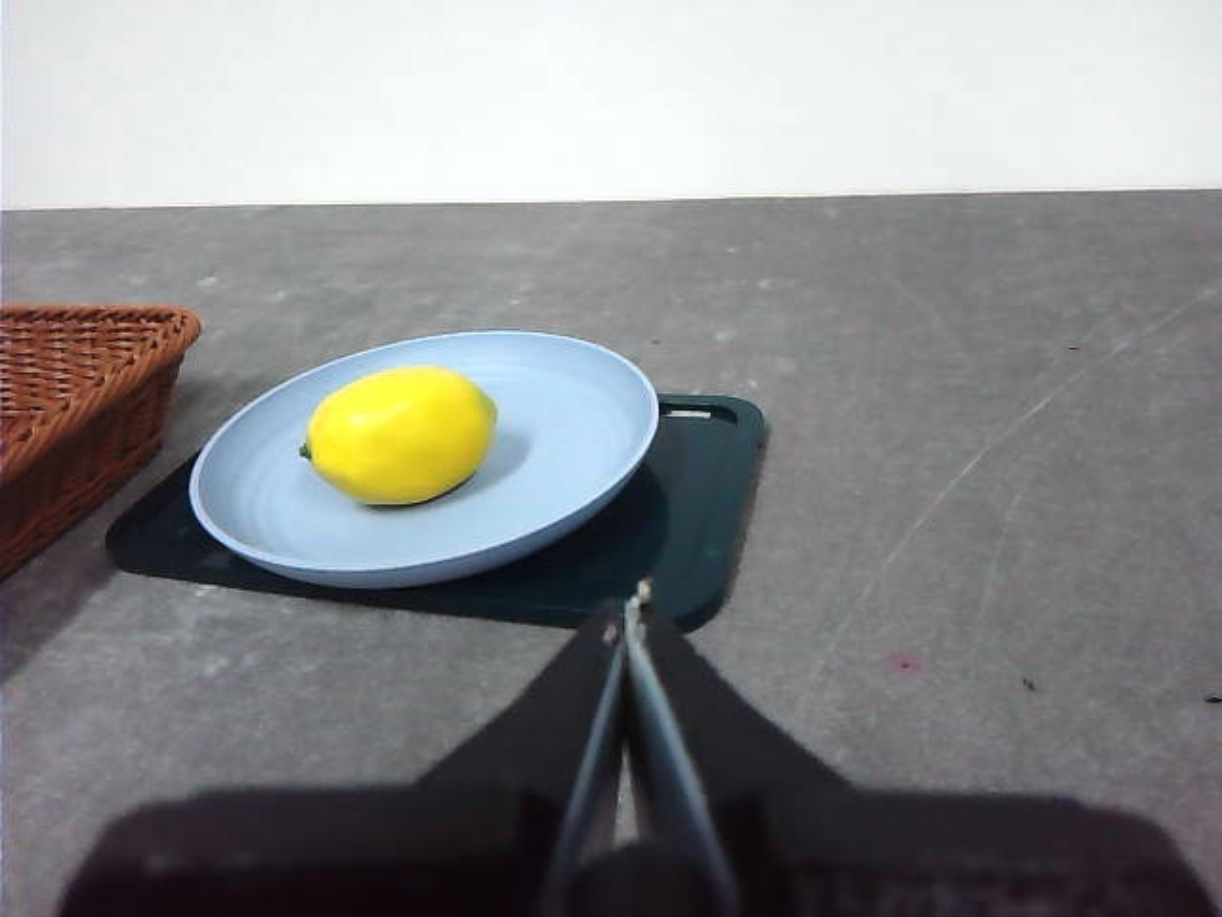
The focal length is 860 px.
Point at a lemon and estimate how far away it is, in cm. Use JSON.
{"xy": [401, 434], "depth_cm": 33.8}
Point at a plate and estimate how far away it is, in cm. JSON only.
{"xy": [575, 405], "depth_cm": 41.5}
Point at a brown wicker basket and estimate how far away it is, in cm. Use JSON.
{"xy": [96, 386], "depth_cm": 37.1}
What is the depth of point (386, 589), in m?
0.328
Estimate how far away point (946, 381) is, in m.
0.437
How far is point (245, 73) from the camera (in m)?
0.774
